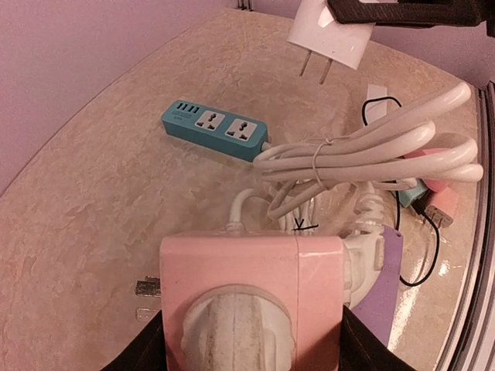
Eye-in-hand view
Q1. Do you know how wide the teal power strip at (224,131) is? Tell me briefly.
A1. Maybe 5.5 cm.

Q2. Estimate the camera's range to the teal power strip at (224,131). Tell me briefly.
A2. Roughly 36.1 cm from the viewpoint.

